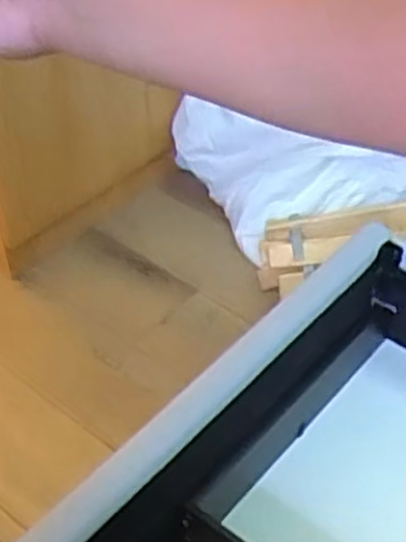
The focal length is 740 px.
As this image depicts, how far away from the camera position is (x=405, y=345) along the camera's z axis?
1.297 metres

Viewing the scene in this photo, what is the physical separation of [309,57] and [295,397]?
84.8 centimetres

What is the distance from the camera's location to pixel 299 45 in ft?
1.245

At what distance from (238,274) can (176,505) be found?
617mm

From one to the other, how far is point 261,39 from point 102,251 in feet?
3.636

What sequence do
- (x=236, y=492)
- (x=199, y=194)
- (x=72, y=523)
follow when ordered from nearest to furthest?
(x=72, y=523) → (x=236, y=492) → (x=199, y=194)

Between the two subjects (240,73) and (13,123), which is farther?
(13,123)

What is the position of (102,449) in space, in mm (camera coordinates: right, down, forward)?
(-168, 298, 1217)

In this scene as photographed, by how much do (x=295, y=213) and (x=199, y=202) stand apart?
8.03 inches

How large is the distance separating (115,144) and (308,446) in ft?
2.253

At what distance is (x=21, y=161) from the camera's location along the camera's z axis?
4.861 feet

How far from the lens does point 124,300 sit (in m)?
1.405

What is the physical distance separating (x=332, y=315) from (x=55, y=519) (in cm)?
55.8

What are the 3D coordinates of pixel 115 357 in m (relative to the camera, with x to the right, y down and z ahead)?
(-0.157, 0.156, 1.326)

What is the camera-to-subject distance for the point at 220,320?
4.684 ft

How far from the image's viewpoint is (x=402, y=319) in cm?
122.5

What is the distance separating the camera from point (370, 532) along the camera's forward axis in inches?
45.11

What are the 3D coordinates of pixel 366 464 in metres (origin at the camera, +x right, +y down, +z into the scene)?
(0.278, 0.325, 1.216)

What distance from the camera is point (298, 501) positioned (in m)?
1.154

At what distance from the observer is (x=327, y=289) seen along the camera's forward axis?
115.2 cm

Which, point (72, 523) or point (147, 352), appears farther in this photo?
point (147, 352)

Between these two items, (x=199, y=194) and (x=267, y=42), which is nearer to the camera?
(x=267, y=42)

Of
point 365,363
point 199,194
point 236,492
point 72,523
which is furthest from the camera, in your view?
point 199,194
